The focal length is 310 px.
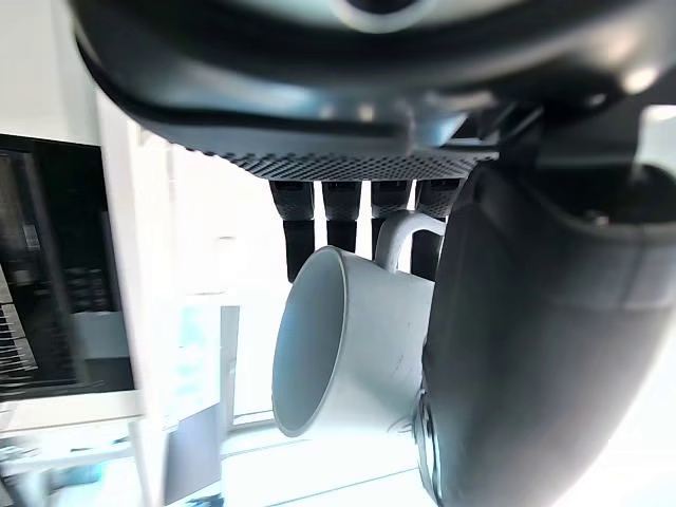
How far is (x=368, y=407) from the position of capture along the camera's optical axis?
0.322 feet

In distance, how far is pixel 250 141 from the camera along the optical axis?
0.06 metres

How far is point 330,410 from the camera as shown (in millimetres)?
95

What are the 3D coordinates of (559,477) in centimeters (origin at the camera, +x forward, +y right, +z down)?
(5.8, 3.7, 3.9)

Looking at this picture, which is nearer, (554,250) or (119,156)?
(554,250)

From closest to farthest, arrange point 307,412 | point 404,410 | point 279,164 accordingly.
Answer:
point 279,164
point 404,410
point 307,412

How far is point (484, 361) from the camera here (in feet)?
0.20

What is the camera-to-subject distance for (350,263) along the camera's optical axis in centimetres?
11.7

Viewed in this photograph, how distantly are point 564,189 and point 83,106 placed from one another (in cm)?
68.7

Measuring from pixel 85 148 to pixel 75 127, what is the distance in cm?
3.3

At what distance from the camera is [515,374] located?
5.5cm

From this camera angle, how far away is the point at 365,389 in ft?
0.32

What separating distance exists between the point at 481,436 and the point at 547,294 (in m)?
0.03

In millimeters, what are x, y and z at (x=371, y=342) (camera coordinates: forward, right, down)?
(102, 5, 24)

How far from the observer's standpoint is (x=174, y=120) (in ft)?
0.18

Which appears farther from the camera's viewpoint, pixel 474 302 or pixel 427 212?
pixel 427 212

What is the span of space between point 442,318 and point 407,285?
50mm

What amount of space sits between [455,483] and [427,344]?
0.03 meters

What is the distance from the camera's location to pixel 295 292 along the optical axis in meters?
0.14

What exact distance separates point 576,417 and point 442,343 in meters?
0.03

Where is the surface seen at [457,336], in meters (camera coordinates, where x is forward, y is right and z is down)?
(0.065, 0.021, 0.014)

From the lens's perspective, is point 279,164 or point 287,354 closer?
point 279,164

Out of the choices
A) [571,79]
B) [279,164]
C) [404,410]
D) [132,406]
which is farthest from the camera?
[132,406]
